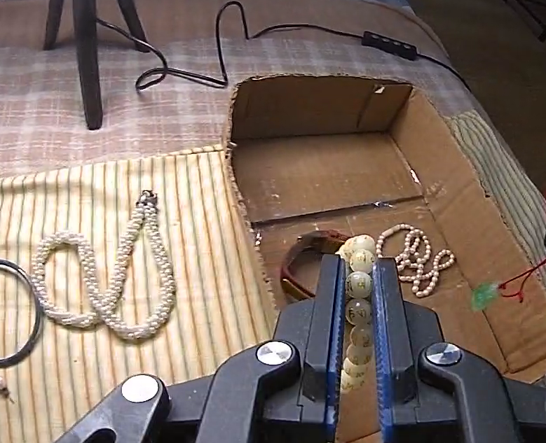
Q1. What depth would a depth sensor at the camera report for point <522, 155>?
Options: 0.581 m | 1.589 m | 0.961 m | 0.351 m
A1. 0.961 m

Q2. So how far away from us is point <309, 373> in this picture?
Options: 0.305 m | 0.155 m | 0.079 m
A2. 0.079 m

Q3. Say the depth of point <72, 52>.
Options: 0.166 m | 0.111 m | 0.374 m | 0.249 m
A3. 0.374 m

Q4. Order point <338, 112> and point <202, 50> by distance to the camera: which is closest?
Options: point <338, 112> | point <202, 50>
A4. point <338, 112>

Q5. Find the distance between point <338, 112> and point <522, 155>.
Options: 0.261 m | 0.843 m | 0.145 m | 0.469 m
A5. 0.843 m

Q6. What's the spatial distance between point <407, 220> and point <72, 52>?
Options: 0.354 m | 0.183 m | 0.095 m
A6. 0.354 m

